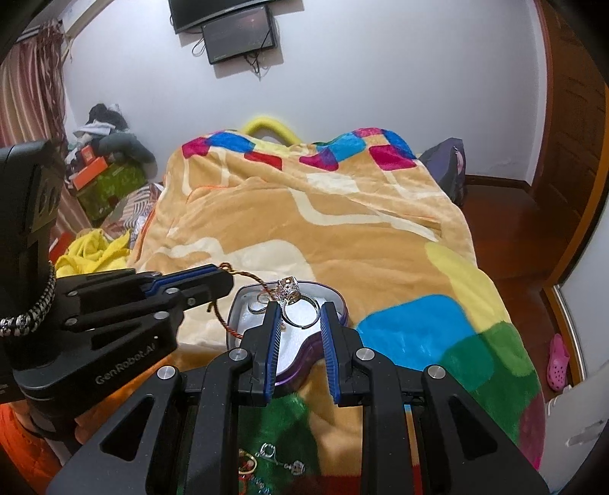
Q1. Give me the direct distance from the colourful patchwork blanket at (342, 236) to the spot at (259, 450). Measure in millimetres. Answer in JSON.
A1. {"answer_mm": 235}

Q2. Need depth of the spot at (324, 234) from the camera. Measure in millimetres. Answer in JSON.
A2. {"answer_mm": 280}

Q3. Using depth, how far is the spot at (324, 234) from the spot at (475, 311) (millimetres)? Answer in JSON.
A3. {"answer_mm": 191}

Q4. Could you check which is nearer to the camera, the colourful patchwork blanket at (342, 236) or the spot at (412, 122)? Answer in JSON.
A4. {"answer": "colourful patchwork blanket at (342, 236)"}

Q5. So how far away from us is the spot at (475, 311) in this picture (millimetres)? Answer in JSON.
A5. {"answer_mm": 171}

